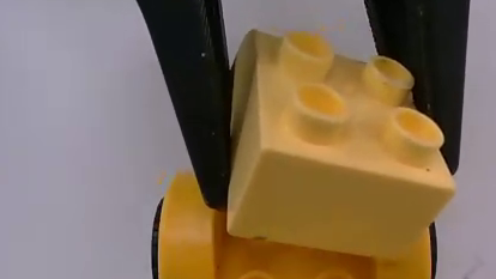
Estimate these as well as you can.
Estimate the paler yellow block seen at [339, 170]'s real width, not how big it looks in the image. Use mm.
35 millimeters
